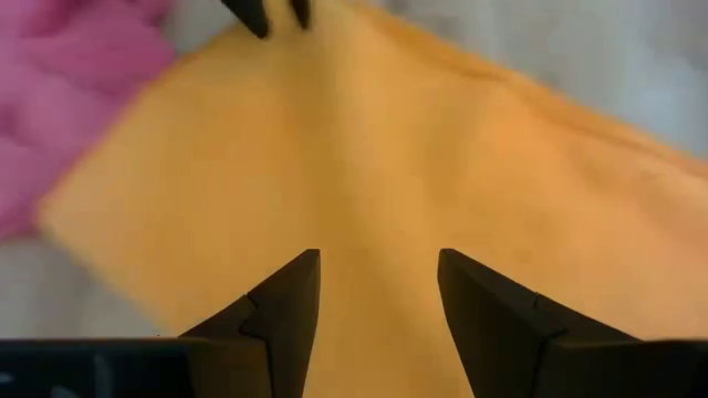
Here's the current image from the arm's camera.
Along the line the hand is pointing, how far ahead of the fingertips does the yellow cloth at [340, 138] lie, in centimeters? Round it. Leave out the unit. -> 8
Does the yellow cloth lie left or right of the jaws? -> left
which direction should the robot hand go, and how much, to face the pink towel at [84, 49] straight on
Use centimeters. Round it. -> 15 to the left and 6 up
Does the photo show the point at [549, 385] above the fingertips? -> no
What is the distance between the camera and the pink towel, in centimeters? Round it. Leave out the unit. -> 18
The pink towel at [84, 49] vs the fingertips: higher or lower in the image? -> higher
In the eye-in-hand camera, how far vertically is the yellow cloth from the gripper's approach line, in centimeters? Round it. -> 2 up
